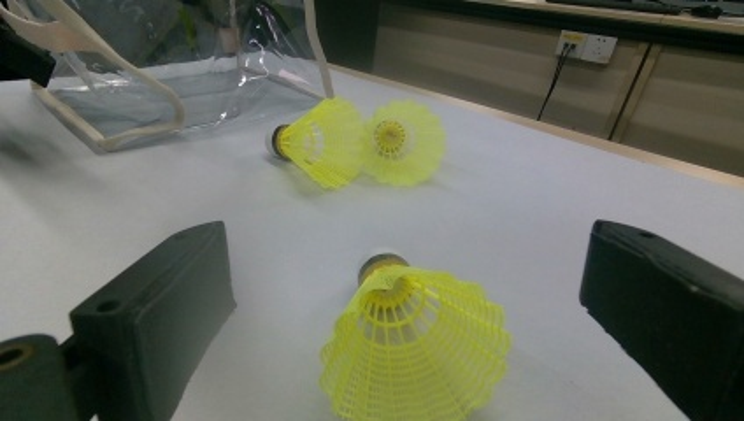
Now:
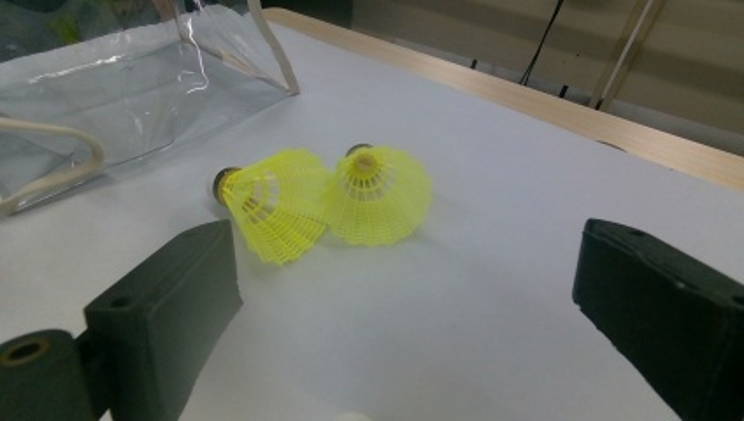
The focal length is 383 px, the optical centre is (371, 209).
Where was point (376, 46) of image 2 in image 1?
[396, 85]
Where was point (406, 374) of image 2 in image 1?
[424, 255]
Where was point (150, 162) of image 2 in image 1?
[216, 131]
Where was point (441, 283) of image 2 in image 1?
[452, 210]
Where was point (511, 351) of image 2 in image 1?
[508, 249]
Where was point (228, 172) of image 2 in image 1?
[283, 128]
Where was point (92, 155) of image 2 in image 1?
[175, 117]
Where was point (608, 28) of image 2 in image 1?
[598, 105]
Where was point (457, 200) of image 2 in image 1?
[464, 168]
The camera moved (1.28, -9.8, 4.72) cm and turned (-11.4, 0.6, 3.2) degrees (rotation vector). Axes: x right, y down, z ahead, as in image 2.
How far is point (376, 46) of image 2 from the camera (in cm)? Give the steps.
In image 1: (396, 85)
Lens distortion: small
With the camera's turn undone = (396, 85) rotated by (11.4, -0.6, -3.2) degrees = (384, -7)
Shift in y = -7 - 46 = -53 px
Pixels from centre = -7 - 209 = -216 px
Depth = (focal length * move down - pixels from centre * move ahead) / shift = (383 * (-9.8) - (-216) * 4.72) / (-53) = (-3753.4 - (-1019.52)) / (-53) = -2733.88 / (-53) = 51.6 cm
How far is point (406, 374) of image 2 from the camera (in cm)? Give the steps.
In image 1: (424, 255)
Lens distortion: small
With the camera's turn undone = (424, 255) rotated by (11.4, -0.6, -3.2) degrees = (420, 176)
Shift in y = 176 - 374 = -198 px
Pixels from centre = 176 - 209 = -33 px
Depth = (focal length * move down - pixels from centre * move ahead) / shift = (383 * (-9.8) - (-33) * 4.72) / (-198) = (-3753.4 - (-155.76)) / (-198) = -3597.64 / (-198) = 18.2 cm
